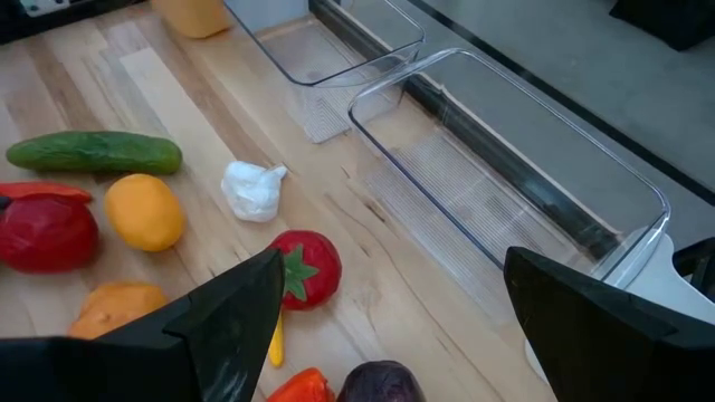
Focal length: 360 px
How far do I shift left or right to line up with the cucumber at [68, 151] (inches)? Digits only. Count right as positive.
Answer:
-12
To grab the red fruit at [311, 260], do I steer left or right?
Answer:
left
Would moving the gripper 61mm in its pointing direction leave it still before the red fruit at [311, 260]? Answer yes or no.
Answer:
Yes
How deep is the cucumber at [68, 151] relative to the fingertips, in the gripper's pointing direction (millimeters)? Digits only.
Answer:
252
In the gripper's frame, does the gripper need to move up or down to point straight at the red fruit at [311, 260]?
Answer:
down
